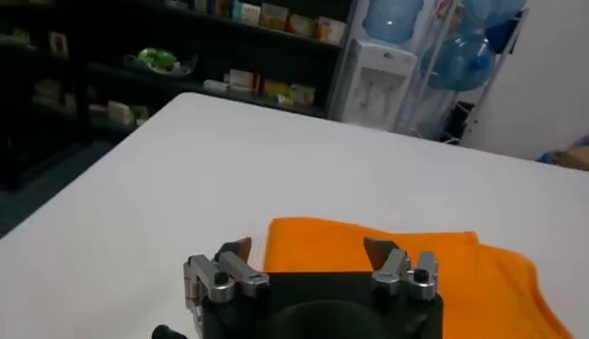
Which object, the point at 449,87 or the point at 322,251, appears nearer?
the point at 322,251

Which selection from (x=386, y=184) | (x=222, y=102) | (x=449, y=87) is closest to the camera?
(x=386, y=184)

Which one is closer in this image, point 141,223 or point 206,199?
point 141,223

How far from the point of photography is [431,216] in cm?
40.6

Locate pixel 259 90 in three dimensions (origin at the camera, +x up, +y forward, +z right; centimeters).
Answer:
(49.9, 185.0, -23.4)

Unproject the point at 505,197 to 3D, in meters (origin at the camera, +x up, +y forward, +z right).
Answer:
(-0.042, 0.504, 0.350)

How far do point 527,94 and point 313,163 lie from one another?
213.6 centimetres

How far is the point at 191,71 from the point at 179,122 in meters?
1.557

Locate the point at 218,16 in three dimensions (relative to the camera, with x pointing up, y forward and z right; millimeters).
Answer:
(833, 1606, -421)

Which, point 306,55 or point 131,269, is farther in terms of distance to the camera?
point 306,55

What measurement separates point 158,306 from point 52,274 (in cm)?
8.5

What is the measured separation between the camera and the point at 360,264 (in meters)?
0.295

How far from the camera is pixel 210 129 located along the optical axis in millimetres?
499

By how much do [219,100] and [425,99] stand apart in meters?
1.713

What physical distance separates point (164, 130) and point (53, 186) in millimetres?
1426

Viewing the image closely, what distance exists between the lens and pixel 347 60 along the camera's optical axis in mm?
1738

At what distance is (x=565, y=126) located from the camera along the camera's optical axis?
203.1 cm

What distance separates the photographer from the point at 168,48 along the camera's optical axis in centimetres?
183.2

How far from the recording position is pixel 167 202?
0.325 meters

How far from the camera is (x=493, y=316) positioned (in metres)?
0.267

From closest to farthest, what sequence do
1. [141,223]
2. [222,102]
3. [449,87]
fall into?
[141,223] → [222,102] → [449,87]

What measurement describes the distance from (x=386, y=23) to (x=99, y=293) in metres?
1.643

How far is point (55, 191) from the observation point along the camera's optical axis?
145.4cm
